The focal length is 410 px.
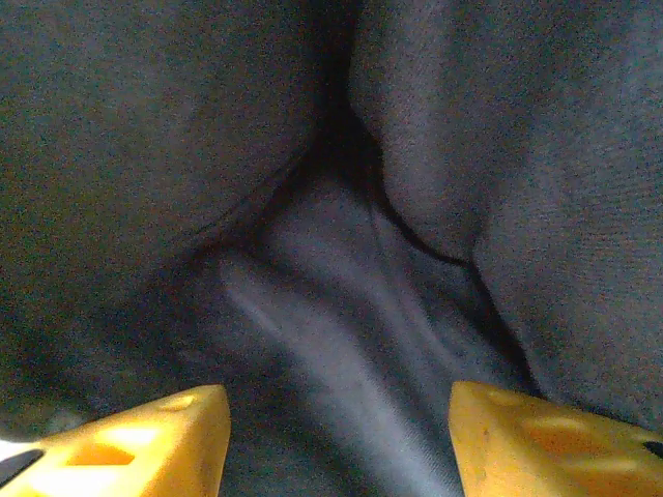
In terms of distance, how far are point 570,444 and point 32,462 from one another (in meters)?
0.089

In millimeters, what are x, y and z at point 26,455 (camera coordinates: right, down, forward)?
(-49, 33, 63)

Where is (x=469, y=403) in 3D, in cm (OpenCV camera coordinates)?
(2.8, 3.2, 8.2)

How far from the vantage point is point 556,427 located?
0.071 m

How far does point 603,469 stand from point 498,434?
1.5 centimetres

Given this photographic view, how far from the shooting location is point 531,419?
7.2 cm

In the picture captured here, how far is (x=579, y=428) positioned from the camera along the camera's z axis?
7.0cm

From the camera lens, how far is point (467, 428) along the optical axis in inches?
3.26

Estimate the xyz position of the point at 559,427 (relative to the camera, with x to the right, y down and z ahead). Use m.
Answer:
(0.040, 0.032, 0.071)

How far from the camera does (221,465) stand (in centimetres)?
9.0

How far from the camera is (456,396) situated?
8.9 centimetres

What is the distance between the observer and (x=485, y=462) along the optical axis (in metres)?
0.074

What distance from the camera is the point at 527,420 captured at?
7.1cm

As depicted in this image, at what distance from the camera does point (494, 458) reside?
0.070m
